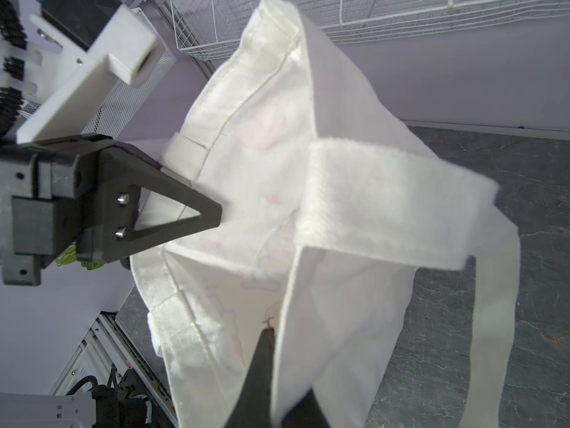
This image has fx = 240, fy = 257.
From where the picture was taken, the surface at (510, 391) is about 32.3 centimetres away.
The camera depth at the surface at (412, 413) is 34.7 centimetres.
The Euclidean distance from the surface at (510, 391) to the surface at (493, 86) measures 43.2 centimetres.
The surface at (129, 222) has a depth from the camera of 15.6 centimetres.
